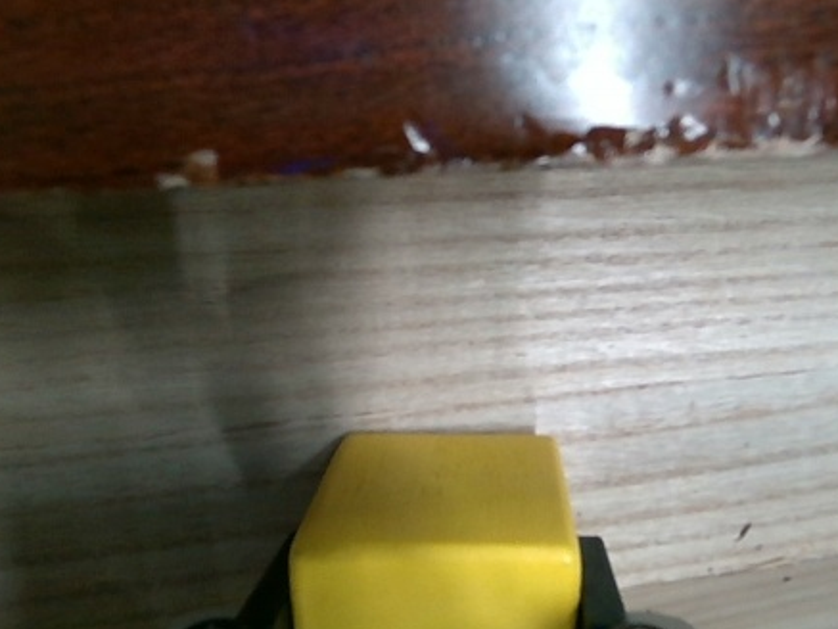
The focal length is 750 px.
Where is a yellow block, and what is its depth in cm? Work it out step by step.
Location: (438, 553)
Opposite edges: (292, 599), (578, 599)
Apparent size = 578 - 292 = 286 px
Actual size ≈ 4.9 cm
Depth = focal length * actual size / apparent size = 750 * 4.9 / 286 = 12.8 cm
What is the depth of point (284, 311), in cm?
16.2
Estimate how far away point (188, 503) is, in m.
0.168
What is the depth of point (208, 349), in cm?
16.1
